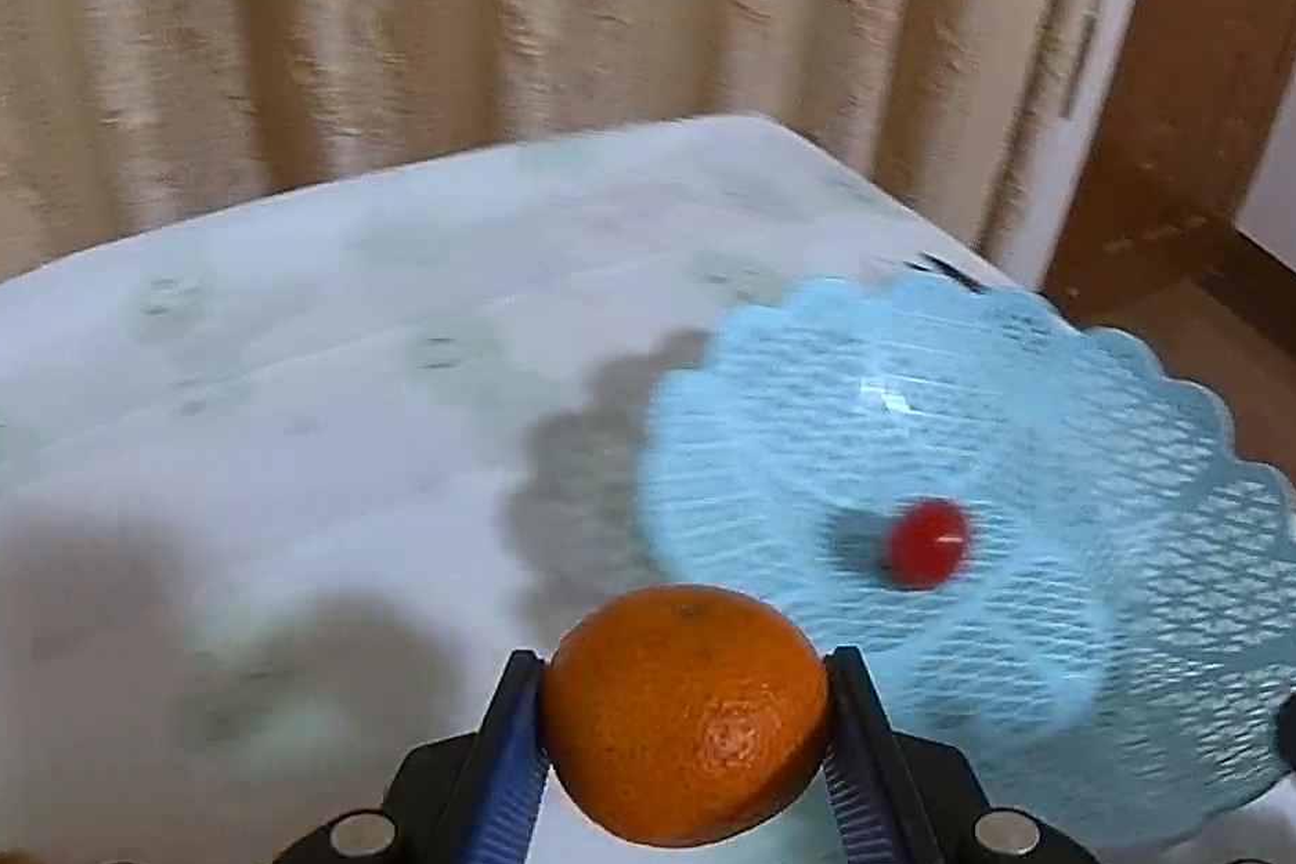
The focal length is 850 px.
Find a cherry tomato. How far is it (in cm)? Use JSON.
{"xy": [926, 542], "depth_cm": 24.6}
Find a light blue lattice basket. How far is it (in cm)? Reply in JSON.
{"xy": [1096, 512], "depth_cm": 28.4}
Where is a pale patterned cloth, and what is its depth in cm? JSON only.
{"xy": [210, 429], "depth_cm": 28.8}
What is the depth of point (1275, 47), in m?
1.531
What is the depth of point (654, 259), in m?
0.392
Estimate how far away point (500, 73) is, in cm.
58.7
